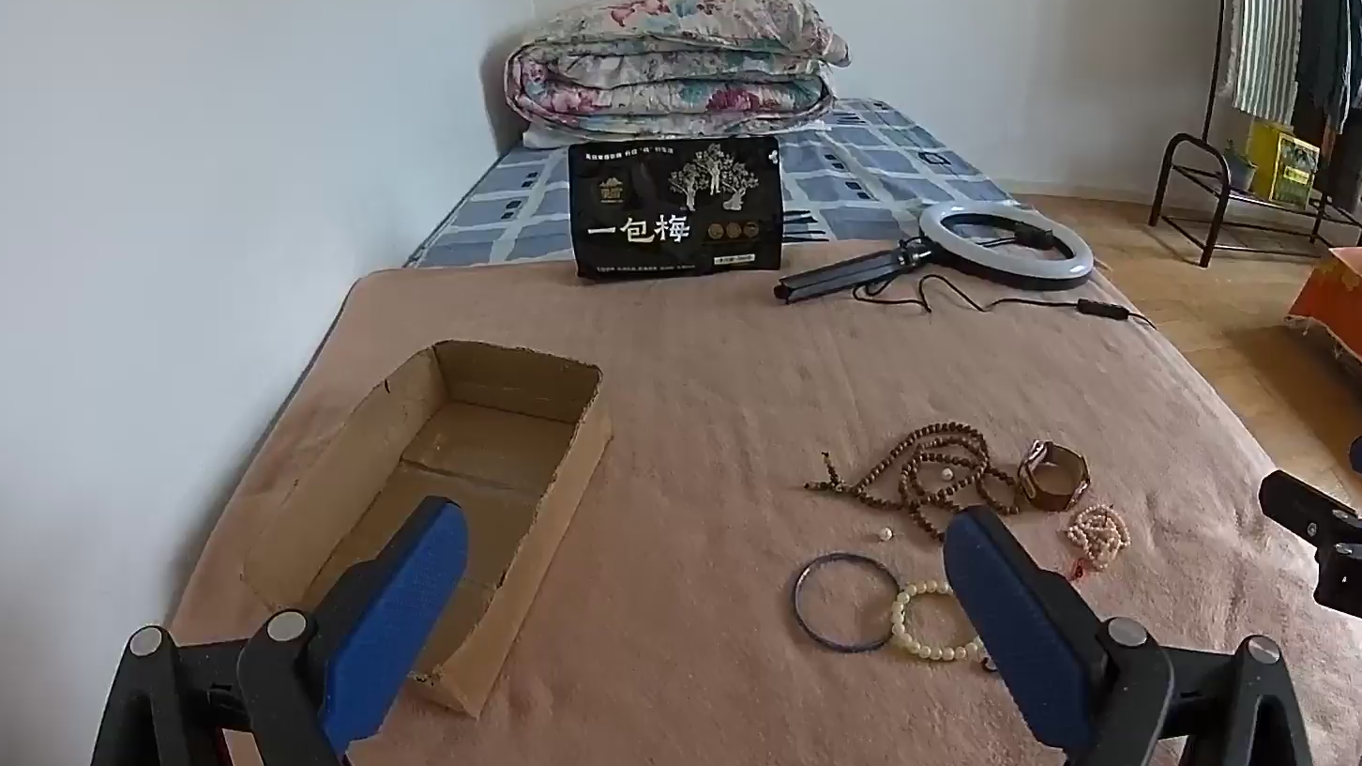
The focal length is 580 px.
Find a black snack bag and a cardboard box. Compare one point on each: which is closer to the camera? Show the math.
Black snack bag: at (653, 204), depth ≈ 62.3 cm
Cardboard box: at (502, 432), depth ≈ 44.1 cm
Depths: 44.1 < 62.3
Closer to the camera: cardboard box
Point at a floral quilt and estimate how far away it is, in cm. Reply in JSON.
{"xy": [679, 64], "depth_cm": 113.3}
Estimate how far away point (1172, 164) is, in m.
1.457
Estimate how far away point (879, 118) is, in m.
1.377
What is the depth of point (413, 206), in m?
0.808
